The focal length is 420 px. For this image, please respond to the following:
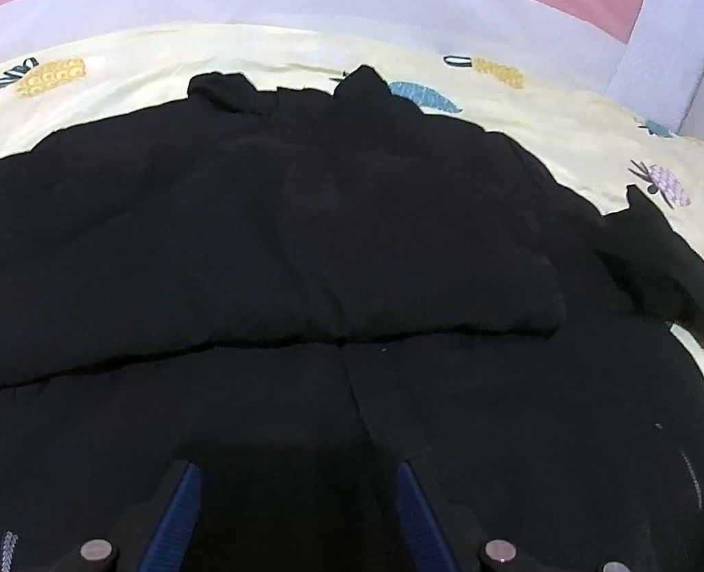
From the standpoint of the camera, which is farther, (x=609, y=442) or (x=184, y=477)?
(x=609, y=442)

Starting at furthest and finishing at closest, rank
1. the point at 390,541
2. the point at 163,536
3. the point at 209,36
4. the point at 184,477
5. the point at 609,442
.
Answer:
1. the point at 209,36
2. the point at 609,442
3. the point at 390,541
4. the point at 184,477
5. the point at 163,536

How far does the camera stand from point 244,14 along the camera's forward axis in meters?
0.583

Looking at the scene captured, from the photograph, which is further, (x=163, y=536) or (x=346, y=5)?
(x=346, y=5)

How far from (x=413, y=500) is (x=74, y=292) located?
0.592 ft

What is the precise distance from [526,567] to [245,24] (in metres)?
0.752

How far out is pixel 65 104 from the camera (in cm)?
39.9

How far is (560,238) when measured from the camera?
0.306 m

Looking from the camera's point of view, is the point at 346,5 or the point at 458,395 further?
the point at 346,5

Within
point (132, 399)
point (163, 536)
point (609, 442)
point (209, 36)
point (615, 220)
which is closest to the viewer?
point (163, 536)

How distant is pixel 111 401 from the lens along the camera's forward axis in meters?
0.154

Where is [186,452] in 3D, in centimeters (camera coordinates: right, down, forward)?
(-6.4, 6.4, 14.6)

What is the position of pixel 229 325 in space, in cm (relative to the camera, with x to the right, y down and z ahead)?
(-5.4, 1.7, 18.2)

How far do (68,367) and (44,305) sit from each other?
0.040 metres

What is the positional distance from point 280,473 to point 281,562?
0.035 meters

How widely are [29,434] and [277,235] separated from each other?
0.489 ft

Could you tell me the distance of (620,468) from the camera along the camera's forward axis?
17.0 cm

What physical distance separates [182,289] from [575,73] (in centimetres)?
94.4

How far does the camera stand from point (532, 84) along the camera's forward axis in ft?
2.292

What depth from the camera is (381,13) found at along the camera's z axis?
0.628m

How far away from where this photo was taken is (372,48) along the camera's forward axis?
2.002 feet

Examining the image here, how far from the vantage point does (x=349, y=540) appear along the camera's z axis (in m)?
0.133

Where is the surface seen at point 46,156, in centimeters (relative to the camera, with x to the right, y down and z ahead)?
(-21.7, -10.8, 24.2)
